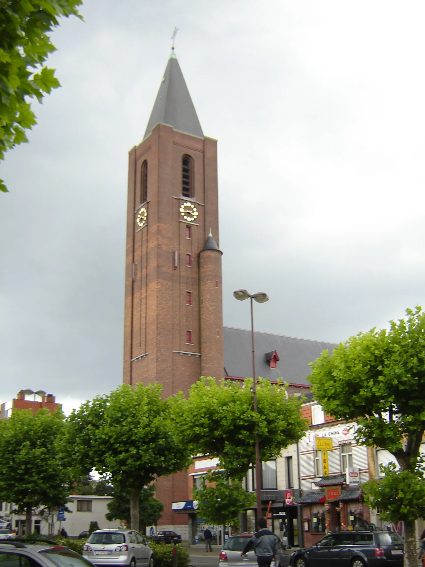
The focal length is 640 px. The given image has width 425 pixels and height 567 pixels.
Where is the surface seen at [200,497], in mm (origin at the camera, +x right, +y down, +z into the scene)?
(-513, 9218, 27672)

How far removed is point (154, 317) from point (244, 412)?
33.6m

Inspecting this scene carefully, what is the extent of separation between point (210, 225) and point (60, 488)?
3452cm

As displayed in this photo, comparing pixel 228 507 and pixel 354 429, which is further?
pixel 354 429

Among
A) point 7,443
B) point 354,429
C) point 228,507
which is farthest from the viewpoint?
point 7,443

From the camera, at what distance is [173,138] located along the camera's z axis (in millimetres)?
68438

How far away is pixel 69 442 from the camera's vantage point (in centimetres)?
3319

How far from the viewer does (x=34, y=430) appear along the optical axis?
41.2m

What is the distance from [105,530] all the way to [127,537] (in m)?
0.91

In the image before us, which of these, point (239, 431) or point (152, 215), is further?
point (152, 215)

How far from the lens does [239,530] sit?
33000mm

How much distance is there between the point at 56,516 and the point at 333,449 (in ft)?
109

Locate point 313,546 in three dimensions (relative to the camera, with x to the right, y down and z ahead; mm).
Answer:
(3625, 9467, 23156)

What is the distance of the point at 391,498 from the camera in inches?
803

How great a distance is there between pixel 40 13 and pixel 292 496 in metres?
35.8

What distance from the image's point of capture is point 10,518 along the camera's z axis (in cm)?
7981

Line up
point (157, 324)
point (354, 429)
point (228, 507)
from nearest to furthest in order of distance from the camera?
point (228, 507) < point (354, 429) < point (157, 324)

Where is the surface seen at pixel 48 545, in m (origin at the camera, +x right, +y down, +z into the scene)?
(-2.20, 3.52, 8.62)

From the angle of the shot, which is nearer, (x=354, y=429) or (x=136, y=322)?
(x=354, y=429)

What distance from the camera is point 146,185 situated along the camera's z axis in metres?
68.7

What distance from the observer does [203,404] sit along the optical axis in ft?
95.0

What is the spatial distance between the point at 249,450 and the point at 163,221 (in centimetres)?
3895

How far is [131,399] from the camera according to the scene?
3316 centimetres
